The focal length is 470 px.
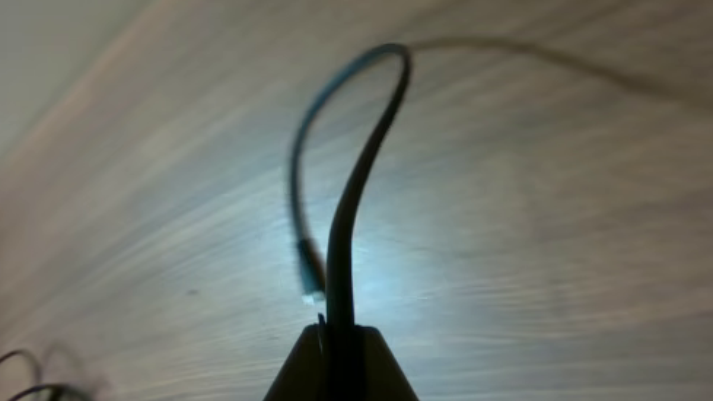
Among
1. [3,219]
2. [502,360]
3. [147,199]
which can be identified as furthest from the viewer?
[3,219]

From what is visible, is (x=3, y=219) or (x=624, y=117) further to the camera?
(x=3, y=219)

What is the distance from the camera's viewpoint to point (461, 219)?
273mm

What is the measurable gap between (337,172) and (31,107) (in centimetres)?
51.6

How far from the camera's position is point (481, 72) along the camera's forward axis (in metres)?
0.266

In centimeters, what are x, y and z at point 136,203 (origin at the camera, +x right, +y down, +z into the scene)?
(-22.6, 0.3, 47.8)

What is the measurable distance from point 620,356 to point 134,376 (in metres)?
0.436

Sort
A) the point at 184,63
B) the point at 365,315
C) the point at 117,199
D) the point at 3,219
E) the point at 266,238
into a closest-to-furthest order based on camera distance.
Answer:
the point at 365,315 < the point at 266,238 < the point at 184,63 < the point at 117,199 < the point at 3,219

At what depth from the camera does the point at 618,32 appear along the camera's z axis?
0.225 meters

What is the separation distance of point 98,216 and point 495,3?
470 mm

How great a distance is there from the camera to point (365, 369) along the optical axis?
7.4 centimetres

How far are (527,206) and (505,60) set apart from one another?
8.1cm

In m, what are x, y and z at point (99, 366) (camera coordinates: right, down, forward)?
(-0.280, 0.181, 0.515)

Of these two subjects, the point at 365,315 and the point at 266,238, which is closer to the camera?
the point at 365,315

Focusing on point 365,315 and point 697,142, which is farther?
point 365,315

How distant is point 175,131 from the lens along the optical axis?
1.439 ft

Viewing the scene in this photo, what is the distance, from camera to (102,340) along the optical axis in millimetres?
512

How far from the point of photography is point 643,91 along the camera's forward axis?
0.220 meters

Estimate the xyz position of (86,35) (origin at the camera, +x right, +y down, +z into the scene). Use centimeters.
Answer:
(-29.8, -18.2, 50.1)

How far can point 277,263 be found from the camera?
357 millimetres

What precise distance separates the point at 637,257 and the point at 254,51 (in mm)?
301

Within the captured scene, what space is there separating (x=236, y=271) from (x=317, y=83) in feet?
0.542

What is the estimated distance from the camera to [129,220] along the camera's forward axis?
48.5 cm
